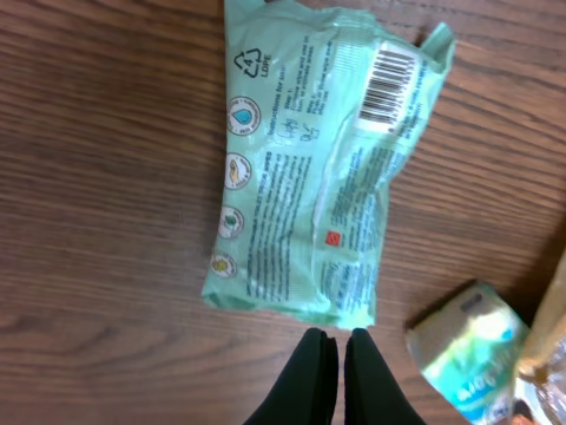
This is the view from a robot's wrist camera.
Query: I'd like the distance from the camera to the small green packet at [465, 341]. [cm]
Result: 18.2
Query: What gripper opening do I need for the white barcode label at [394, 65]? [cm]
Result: 1.5
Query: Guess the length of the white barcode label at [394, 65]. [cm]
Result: 2.8
